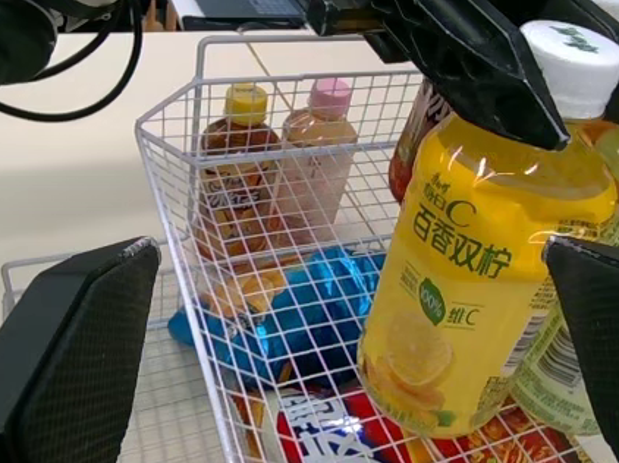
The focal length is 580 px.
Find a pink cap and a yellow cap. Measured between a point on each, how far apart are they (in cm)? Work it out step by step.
Pink cap: at (330, 97), depth ≈ 41.7 cm
Yellow cap: at (245, 100), depth ≈ 39.5 cm
Offset in the image plane ≈ 5.9 cm
Depth offset = 41.7 - 39.5 = 2.2 cm
Distance = sqrt(offset in the image plane^2 + depth offset^2) = sqrt(5.9^2 + 2.2^2) = 6.3 cm
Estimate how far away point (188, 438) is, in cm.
35.7
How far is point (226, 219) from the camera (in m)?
0.43
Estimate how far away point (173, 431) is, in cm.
35.8
